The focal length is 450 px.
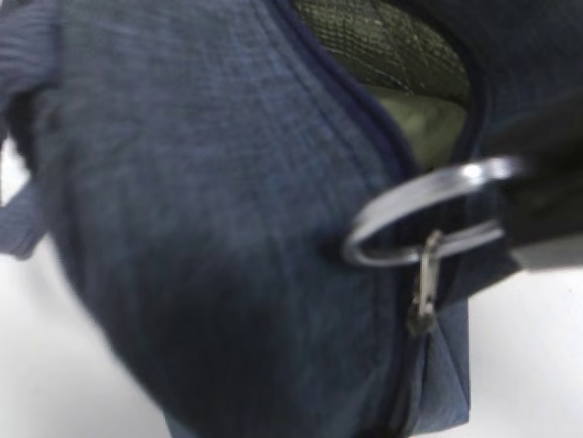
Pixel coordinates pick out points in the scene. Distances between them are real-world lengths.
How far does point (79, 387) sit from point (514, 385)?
23.3cm

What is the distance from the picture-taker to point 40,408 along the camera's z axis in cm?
23.3

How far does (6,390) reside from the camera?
0.782 feet

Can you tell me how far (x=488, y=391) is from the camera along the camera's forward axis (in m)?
0.24

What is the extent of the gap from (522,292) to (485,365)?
2.13 inches

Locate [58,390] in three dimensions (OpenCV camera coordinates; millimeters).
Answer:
(-123, 98, 239)

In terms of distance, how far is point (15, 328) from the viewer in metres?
0.26

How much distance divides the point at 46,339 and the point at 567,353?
0.29m

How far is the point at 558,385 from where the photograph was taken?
0.24m

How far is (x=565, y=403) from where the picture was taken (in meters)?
0.24

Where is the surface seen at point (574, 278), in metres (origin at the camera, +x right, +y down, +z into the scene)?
(0.173, 0.045, 0.276)

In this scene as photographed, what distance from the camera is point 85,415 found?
23.2 cm

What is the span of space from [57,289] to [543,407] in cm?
28.0

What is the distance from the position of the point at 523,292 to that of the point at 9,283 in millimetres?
310

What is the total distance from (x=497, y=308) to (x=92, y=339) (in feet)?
0.77

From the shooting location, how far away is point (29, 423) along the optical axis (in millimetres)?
229

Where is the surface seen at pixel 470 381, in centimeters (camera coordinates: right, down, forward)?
(9.6, 9.5, 24.1)

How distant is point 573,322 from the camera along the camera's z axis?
26.2cm
